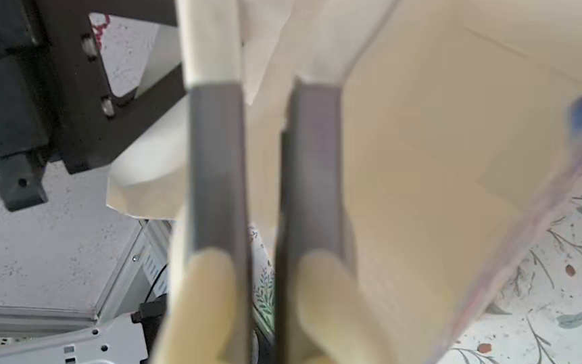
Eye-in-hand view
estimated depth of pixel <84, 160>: 6.9 inches
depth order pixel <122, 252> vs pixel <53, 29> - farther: Pixel <122, 252>
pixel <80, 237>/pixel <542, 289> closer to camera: Pixel <542, 289>
